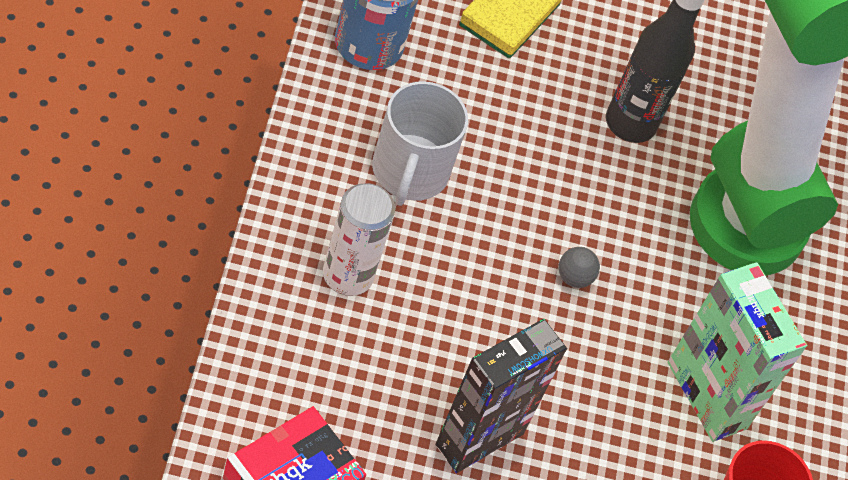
Quick one: depth of the surface at [767, 386]? Give it in m. Reply in plain English.
The camera is 1.85 m from the surface at [767, 386].

How far is the box at [500, 395] from me, looking through this camera? Give it in m. Reply in plain English.
Around 1.74 m.

Estimate the true distance between the box at [500, 395] and the ball at [579, 267]. Give it in m. Reply in plain English.
Around 0.27 m.

How far is it from the surface at [371, 225] over to the surface at [806, 375]? Give it in m. Reply in plain English.
Somewhere around 0.50 m.

What's the range from the camera to the ball at [579, 267]? Give it in m. Reply in plain English.
About 1.97 m from the camera.

What's the distance between the surface at [202, 354] and the can at [358, 239]? Give it in m. Reply in plain English.
Best guess: 0.19 m.

Measure the surface at [562, 288] to the surface at [622, 183], straight line. Give it in m. Reply in plain English.
Close to 0.16 m.

